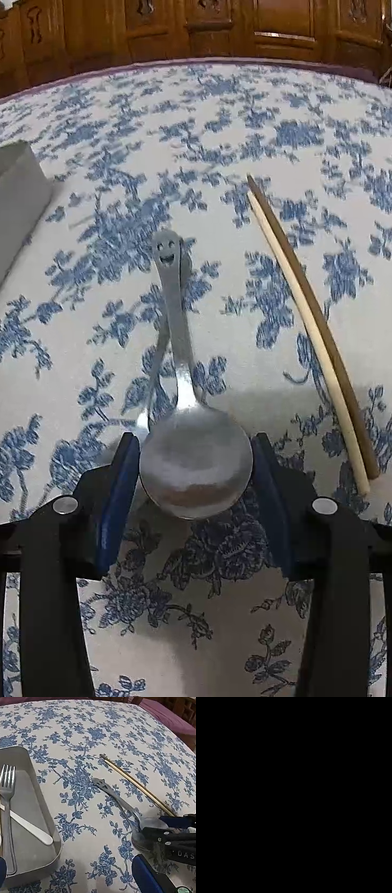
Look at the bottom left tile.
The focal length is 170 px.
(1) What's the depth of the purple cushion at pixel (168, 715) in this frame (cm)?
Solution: 107.1
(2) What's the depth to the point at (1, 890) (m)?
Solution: 0.156
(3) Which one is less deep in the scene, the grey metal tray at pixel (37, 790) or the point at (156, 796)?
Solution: grey metal tray at pixel (37, 790)
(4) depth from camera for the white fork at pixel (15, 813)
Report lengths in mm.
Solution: 223
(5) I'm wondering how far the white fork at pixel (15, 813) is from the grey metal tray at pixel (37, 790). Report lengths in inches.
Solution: 2.2
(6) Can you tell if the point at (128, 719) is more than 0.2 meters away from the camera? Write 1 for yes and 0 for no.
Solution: 1
